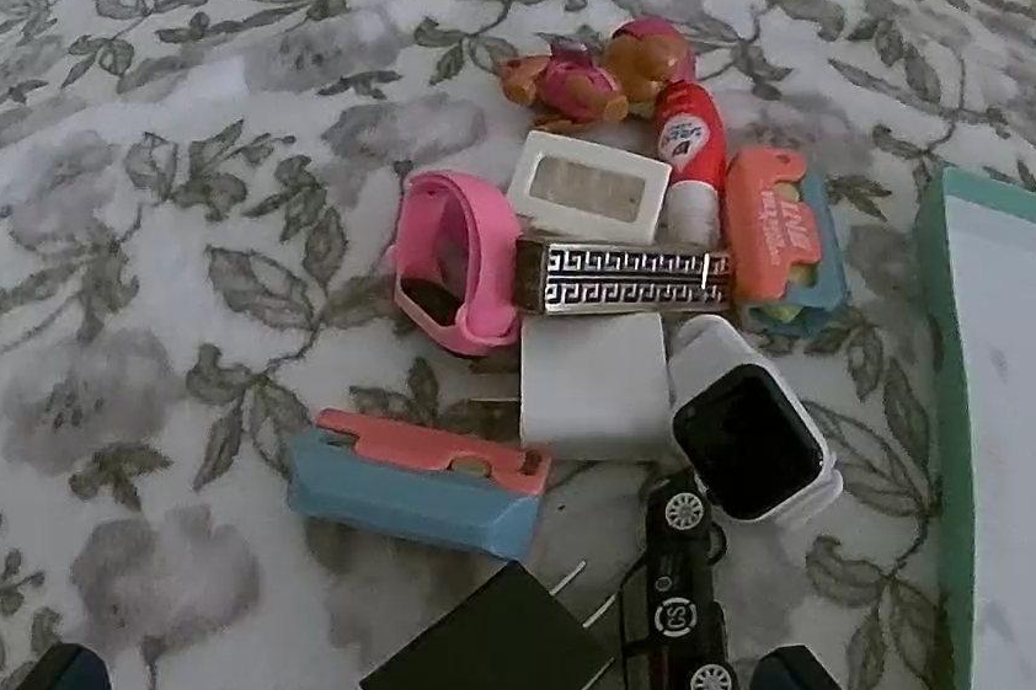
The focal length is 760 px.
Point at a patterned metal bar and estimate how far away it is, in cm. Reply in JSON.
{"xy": [624, 284], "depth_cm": 20.9}
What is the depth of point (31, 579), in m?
0.227
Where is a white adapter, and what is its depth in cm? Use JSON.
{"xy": [594, 389], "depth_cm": 20.6}
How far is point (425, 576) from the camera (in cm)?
21.5
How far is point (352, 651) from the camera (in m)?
0.208
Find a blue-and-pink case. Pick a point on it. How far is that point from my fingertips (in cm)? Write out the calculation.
Where the fingertips would meet: at (424, 632), depth ≈ 13.1 cm
Blue-and-pink case: at (416, 496), depth ≈ 19.6 cm
Ahead = object depth − fingertip depth = 19.6 − 13.1 = 6.5 cm
Right of the fingertips ≈ -0.2 cm
Down from the fingertips ≈ -1.9 cm
Straight-line distance = √(ahead² + right² + down²) = √(6.5² + (-0.2)² + (-1.9)²) = 6.8 cm
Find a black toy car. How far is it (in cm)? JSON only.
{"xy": [674, 624], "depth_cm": 17.2}
